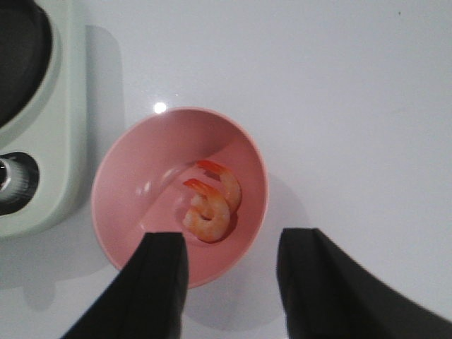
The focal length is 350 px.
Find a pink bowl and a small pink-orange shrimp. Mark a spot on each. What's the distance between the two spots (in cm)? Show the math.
Pink bowl: pixel (140, 195), depth ≈ 30.0 cm
Small pink-orange shrimp: pixel (233, 192), depth ≈ 28.7 cm
Difference across the image ≈ 8.0 cm
Depth difference = 30.0 − 28.7 = 1.3 cm
Straight-line distance = √(difference across the image² + depth difference²) = √(8.0² + 1.3²) = 8.1 cm
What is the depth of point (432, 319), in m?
0.066
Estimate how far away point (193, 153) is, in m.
0.303
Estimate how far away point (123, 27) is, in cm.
37.9
